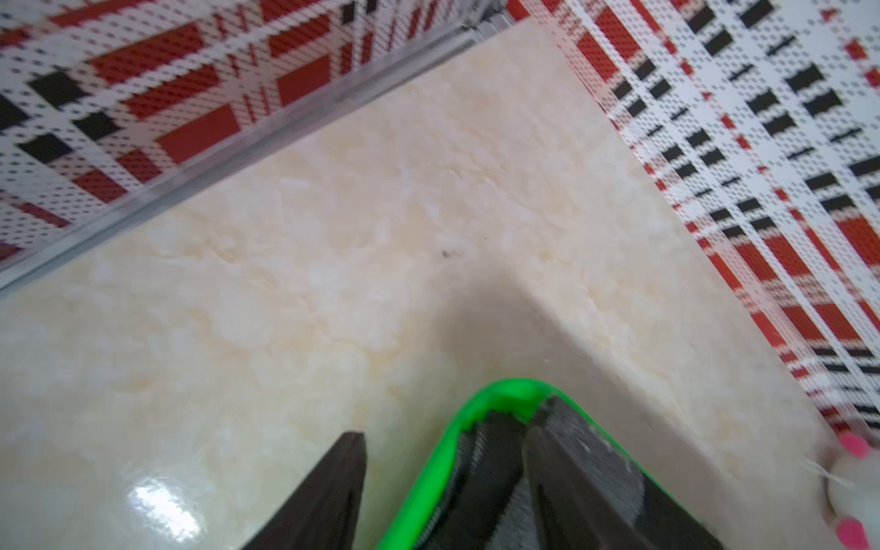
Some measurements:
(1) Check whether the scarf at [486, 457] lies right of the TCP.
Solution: yep
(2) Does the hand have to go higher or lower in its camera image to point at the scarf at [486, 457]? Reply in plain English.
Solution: Looks like down.
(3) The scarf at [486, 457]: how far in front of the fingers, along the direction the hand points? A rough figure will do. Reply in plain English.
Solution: I'd say 0.05 metres.
